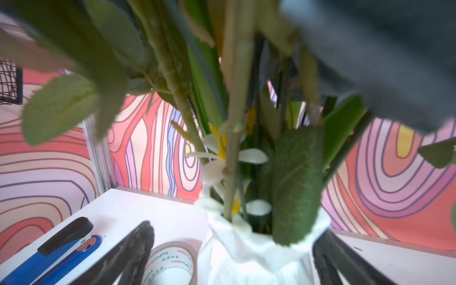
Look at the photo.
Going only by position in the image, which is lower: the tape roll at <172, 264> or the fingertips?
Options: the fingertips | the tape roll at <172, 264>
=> the tape roll at <172, 264>
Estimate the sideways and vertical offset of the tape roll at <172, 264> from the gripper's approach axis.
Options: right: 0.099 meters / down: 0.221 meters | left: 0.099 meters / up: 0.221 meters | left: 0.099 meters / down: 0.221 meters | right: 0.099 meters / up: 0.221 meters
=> left: 0.099 meters / down: 0.221 meters
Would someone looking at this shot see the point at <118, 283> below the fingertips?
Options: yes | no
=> yes
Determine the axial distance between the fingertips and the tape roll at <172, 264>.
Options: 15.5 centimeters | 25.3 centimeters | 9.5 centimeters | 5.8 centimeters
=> 9.5 centimeters
